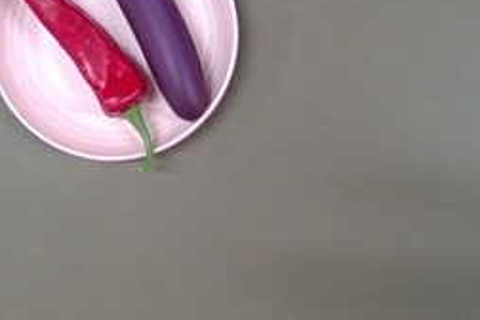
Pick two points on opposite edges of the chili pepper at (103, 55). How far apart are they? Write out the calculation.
Physical size ~ 3.5 cm
Opposite edges: (81, 72), (118, 45)
Apparent size = sqrt((118 - 81)**2 + (72 - 45)**2) = 46 px
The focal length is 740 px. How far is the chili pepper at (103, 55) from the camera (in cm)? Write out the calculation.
Distance = focal length * physical size / apparent size = 740 * 3.5 / 46 = 56.3 cm
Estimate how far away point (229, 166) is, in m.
0.609
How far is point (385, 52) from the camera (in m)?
0.605
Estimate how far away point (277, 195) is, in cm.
60.9
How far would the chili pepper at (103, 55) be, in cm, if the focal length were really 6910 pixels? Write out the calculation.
Distance = focal length * physical size / apparent size = 6910 * 3.5 / 46 = 525.8 cm
